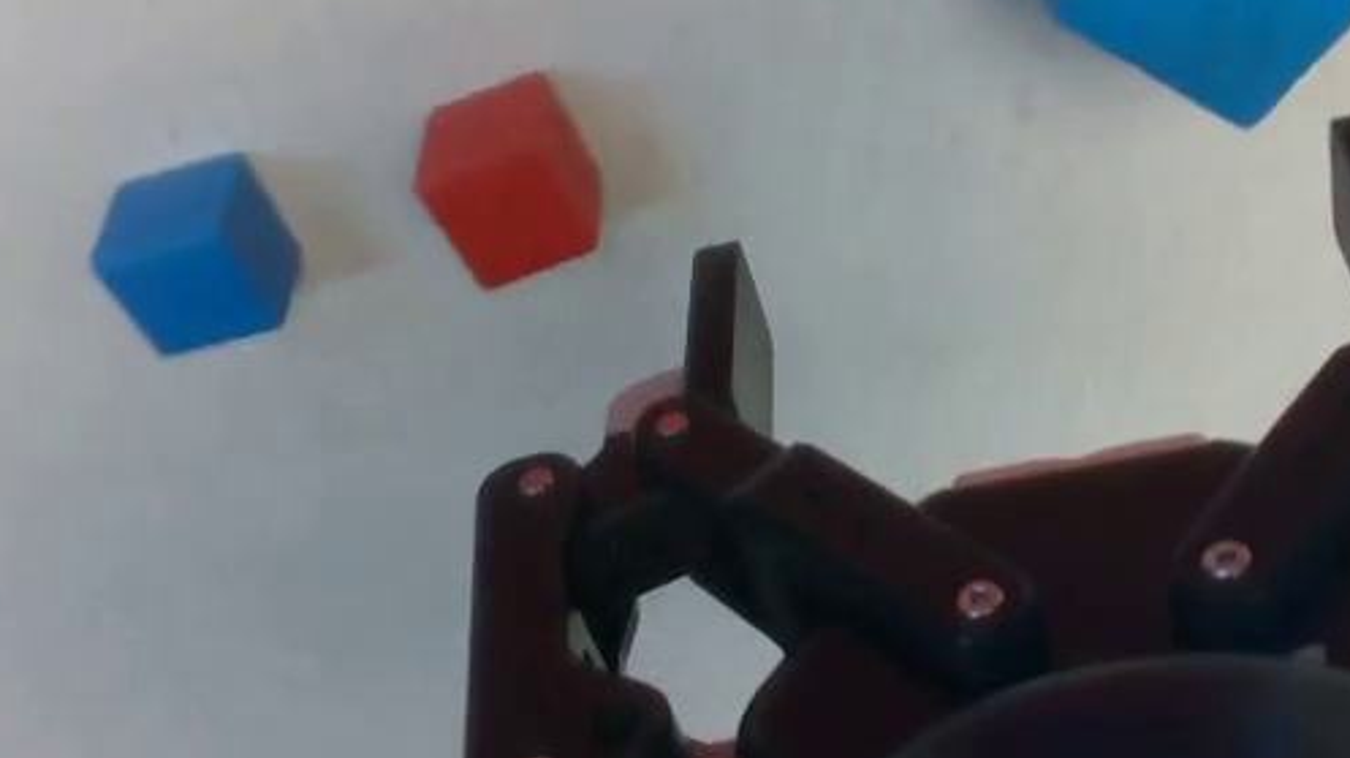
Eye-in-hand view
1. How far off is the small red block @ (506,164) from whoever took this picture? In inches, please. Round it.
13 in
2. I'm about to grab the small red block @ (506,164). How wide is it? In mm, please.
37 mm
